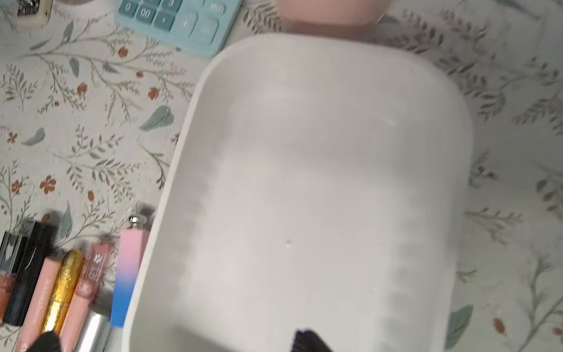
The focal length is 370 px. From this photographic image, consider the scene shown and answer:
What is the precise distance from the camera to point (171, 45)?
1.058 feet

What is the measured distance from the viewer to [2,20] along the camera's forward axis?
1.099 ft

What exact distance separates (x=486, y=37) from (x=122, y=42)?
0.991 feet

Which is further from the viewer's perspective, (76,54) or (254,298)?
(76,54)

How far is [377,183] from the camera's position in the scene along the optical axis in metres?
0.293

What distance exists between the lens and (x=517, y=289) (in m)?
0.285

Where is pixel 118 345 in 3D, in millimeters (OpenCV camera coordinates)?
(-132, 128, 283)

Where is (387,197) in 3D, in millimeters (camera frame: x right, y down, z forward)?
(70, 12, 291)

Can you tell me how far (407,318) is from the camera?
0.831 ft

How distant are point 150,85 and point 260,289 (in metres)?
0.190

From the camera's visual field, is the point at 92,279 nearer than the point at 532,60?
Yes

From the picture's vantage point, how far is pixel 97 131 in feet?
1.020

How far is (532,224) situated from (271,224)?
0.541 ft

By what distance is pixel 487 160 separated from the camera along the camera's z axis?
0.299 meters

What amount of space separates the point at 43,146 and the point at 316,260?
10.42 inches

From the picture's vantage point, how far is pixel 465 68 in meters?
0.311

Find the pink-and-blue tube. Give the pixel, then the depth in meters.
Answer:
(128, 265), 0.275 meters

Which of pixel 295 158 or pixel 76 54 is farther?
pixel 76 54
